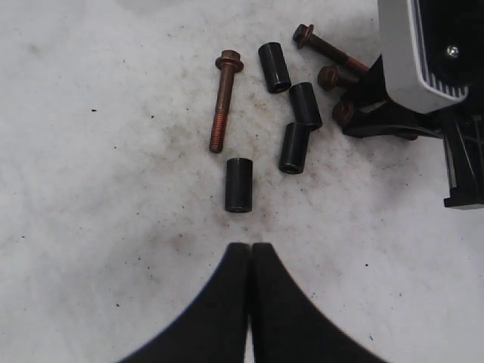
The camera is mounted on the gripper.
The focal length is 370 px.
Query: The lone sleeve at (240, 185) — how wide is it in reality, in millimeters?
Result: 18
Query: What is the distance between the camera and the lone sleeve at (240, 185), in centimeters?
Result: 23.7
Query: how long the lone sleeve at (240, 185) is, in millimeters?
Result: 35
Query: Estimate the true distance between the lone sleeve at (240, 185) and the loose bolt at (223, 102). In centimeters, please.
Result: 6.1
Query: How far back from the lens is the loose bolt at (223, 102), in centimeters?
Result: 25.7
